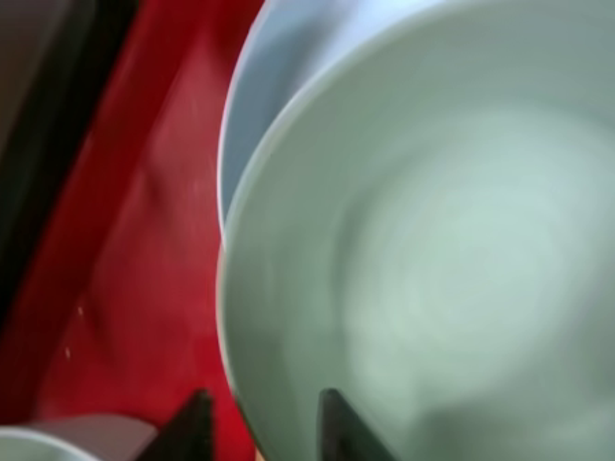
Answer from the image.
Operator: The pale blue-green bowl located at [477, 261] is on the left or the right of the end effector?
A: left
B: right
Robot: B
Operator: In the direction the fingers point, how far is the pale blue-green bowl located at [477, 261] ahead of the jaws?
A: 0.8 inches
B: 1.5 inches
Robot: B
Operator: Which direction, up or down in its own view, must the hand go to point right at the pale blue-green bowl located at [477, 261]?
A: up
B: down
Robot: A
